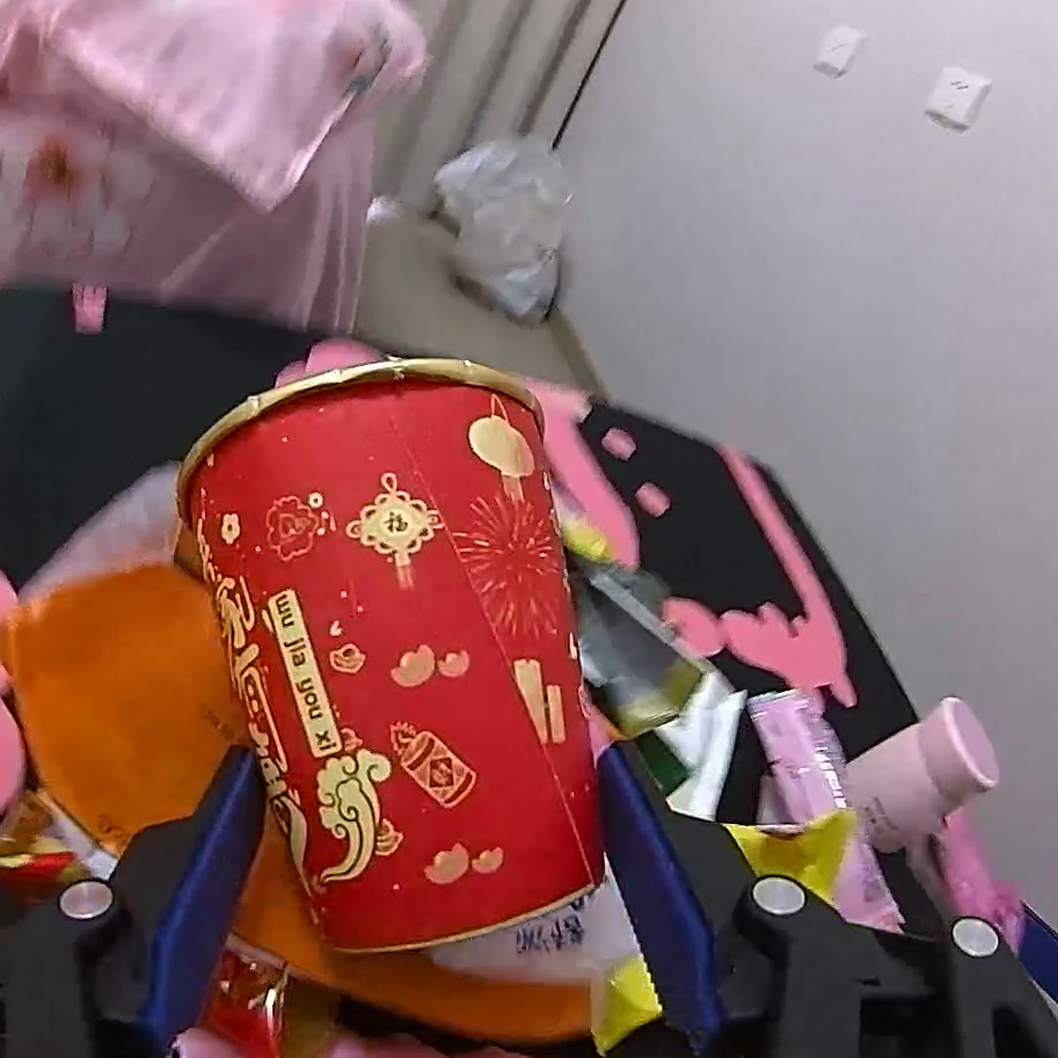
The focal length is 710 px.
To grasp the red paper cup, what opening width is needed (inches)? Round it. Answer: 2
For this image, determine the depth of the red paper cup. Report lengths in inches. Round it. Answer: 4
